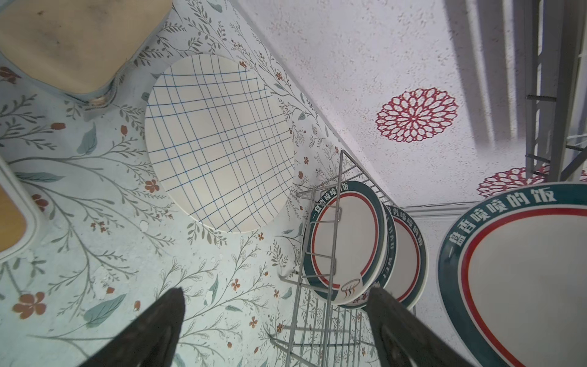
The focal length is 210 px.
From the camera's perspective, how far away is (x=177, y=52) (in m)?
0.285

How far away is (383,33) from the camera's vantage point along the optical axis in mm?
386

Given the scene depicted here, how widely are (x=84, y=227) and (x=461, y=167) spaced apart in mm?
848

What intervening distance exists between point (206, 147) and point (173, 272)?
6.04 inches

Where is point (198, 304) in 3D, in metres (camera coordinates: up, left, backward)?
(-0.142, 0.096, -0.254)

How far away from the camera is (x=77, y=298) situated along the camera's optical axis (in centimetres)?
18.3

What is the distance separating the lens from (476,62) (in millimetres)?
385

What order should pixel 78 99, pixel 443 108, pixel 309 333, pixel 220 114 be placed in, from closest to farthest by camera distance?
pixel 78 99
pixel 220 114
pixel 309 333
pixel 443 108

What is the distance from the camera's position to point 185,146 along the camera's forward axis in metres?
0.268

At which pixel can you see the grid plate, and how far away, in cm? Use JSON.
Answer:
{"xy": [219, 142], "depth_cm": 30.4}

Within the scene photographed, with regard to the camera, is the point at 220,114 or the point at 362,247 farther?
the point at 220,114

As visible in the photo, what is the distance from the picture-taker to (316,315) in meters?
0.400

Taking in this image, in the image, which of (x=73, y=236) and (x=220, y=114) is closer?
(x=73, y=236)

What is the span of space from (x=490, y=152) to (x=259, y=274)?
26.02 inches

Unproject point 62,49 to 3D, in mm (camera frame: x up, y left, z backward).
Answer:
(103, 176, -169)

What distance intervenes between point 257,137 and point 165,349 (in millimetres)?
308

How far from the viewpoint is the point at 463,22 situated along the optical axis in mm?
344

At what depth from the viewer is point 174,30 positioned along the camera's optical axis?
0.937ft
